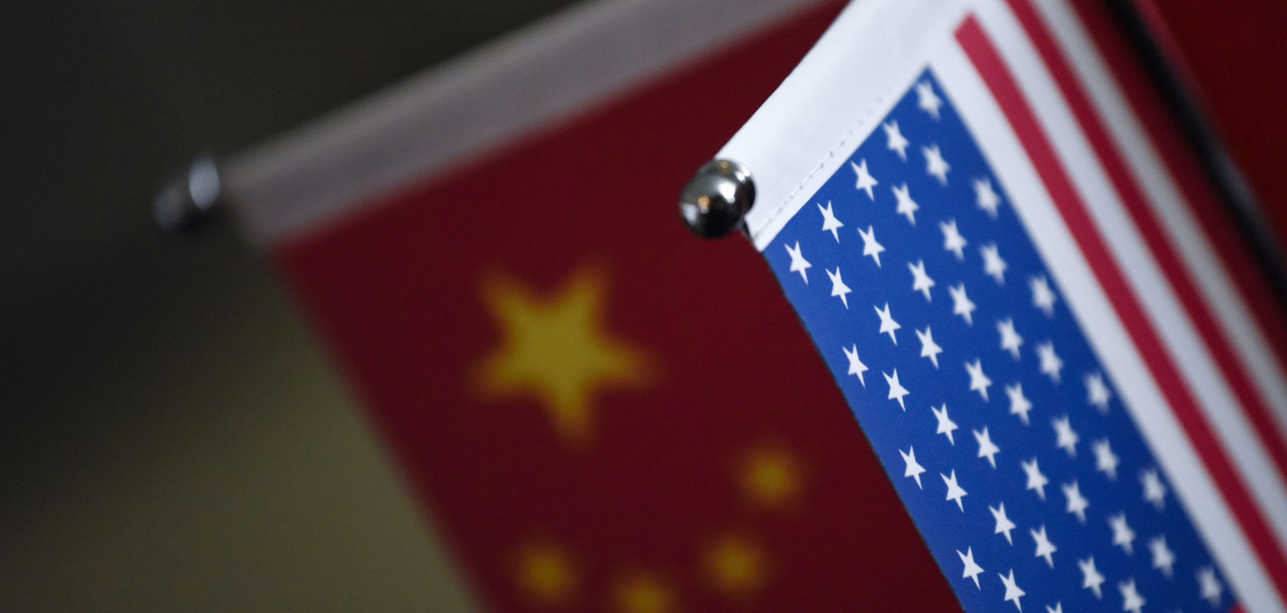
Depth to the chrome finial ball located at <717, 198>, please. (Unit: inches) Answer in JSON.
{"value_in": 12.6}

Find the real distance, not the image one, between the chrome finial ball located at <717, 198> and the spot at <1161, 148>. (Unit: inches) Answer in JSON.
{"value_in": 7.2}

the depth at the spot at <1161, 148>? (Unit: inches) Answer in JSON.
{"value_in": 17.7}

Give me the depth of the spot at <1195, 435>. (Unit: inches) Answer in JSON.
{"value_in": 16.5}

Please determine how far apart the spot at <829, 96> and the spot at <1195, 435> are. (Unit: inches) Answer in JSON.
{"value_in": 5.7}

Depth to the spot at <1239, 237>, please. (Unit: inches) Answer in JSON.
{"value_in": 18.0}

How far is the spot at <829, 96> from where the picture was taken? (Unit: inches) Answer in JSON.
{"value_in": 13.7}

